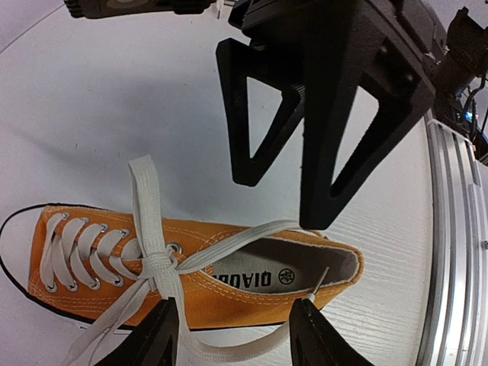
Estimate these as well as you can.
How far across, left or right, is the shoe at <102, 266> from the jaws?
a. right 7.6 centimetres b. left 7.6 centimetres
b. left 7.6 centimetres
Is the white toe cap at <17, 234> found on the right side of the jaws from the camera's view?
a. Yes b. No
b. No
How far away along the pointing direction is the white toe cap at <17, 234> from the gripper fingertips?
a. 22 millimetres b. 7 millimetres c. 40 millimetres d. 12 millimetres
c. 40 millimetres
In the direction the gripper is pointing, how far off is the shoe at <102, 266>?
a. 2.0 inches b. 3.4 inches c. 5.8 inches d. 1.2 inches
d. 1.2 inches
